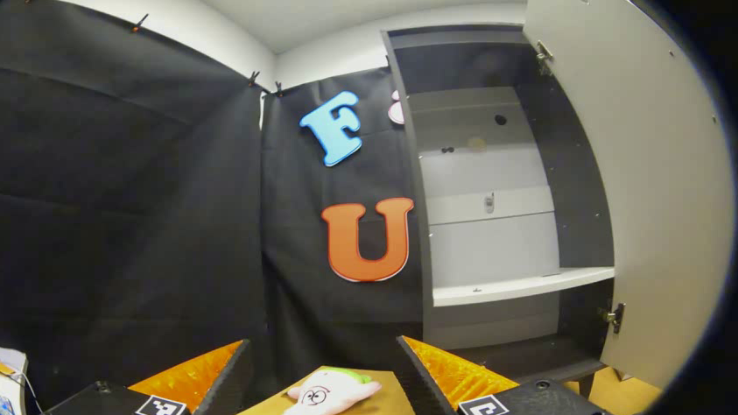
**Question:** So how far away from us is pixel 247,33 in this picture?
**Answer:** Approximately 152.2 cm.

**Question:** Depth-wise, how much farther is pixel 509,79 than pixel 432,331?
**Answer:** Roughly 28.8 cm.

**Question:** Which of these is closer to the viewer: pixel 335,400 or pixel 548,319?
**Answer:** Closer: pixel 335,400

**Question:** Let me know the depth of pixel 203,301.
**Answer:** Maybe 68.6 cm.

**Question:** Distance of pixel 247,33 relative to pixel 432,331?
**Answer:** Close to 222.0 cm.

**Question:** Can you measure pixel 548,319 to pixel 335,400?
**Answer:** Looks like 51.4 cm.

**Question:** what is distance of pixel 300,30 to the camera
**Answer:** 166.2 cm from the camera.

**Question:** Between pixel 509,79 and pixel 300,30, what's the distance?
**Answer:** 174.3 cm

